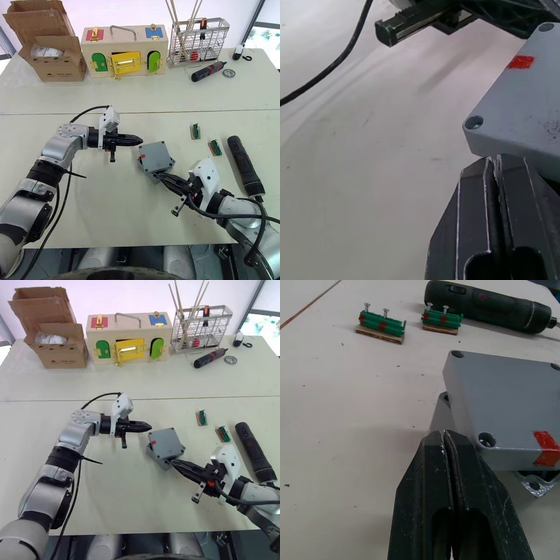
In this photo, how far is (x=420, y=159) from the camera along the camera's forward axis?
0.646 feet

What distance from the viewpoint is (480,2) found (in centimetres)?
17.7

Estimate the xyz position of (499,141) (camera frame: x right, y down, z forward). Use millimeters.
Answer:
(26, 1, 107)

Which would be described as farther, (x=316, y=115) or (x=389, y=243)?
(x=316, y=115)

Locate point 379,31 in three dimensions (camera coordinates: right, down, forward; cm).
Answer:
(-1.9, -5.2, 17.0)

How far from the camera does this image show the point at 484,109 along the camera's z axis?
0.119 metres

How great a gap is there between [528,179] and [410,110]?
15.0 centimetres

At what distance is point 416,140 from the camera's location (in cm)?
20.8

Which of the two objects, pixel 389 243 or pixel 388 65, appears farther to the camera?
pixel 388 65

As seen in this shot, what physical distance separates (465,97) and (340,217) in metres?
0.105

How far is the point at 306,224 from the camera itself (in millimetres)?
190

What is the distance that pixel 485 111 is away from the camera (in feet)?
0.388

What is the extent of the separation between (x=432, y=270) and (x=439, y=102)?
0.548ft

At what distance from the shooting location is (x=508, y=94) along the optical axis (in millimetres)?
120

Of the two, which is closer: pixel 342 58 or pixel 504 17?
pixel 504 17

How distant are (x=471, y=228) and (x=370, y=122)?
17.0 cm

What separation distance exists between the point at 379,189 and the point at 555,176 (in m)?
0.111

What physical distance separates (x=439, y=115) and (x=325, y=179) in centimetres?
7.7

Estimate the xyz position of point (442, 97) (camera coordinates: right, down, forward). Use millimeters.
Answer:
(16, -28, 228)

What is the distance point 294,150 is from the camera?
232mm

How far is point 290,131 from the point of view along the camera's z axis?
0.245 m

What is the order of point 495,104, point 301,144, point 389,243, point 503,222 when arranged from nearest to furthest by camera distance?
point 503,222 → point 495,104 → point 389,243 → point 301,144

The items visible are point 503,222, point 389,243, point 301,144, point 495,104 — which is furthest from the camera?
point 301,144
